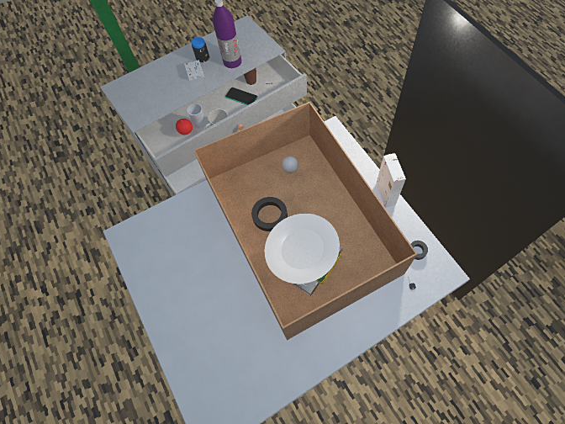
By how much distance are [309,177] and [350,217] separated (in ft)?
0.65

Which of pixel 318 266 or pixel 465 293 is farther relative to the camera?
pixel 465 293

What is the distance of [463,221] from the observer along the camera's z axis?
163.8 centimetres

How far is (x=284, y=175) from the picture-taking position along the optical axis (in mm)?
1372

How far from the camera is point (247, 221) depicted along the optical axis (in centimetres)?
130.2

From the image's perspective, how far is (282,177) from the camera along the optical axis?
4.493 feet

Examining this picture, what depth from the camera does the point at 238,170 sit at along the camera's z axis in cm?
139.4

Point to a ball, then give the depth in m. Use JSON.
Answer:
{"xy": [289, 164], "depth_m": 1.328}

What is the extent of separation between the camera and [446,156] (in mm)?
1527

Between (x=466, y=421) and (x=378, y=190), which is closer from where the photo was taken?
(x=378, y=190)

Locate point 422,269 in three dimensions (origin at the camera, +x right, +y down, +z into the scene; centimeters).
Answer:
(42.7, 17.6, 118.9)

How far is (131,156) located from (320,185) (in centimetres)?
165.7

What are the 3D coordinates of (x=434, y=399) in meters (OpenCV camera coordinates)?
(0.715, 0.883, 1.833)

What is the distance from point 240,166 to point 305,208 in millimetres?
278

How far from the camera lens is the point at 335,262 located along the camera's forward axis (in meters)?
1.15

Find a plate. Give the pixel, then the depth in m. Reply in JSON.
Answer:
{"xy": [302, 248], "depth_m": 1.185}

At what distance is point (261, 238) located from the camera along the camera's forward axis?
1272 mm

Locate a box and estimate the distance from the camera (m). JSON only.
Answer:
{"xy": [390, 180], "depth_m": 1.173}

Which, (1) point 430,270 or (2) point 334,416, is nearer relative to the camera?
(1) point 430,270

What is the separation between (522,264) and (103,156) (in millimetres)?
2548
